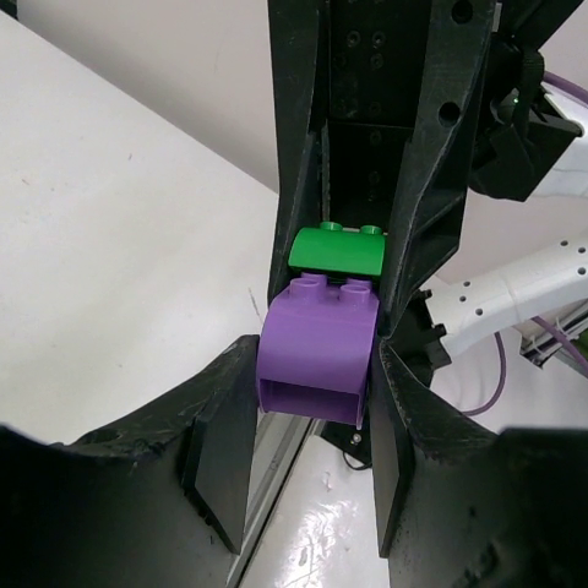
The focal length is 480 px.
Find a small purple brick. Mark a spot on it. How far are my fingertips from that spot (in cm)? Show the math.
Where the fingertips would meet: at (313, 352), depth ~ 14.9 cm
Small purple brick: at (317, 331), depth ~ 13.8 cm
Forward = object depth - fingertip depth = 13.8 - 14.9 = -1.1 cm
Right of the fingertips ~ 0.2 cm
Down from the fingertips ~ -0.7 cm
Distance = sqrt(forward**2 + right**2 + down**2) = sqrt((-1.1)**2 + 0.2**2 + (-0.7)**2) = 1.3 cm
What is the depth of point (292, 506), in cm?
46.2
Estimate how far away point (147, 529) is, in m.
0.062
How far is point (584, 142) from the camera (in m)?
0.312
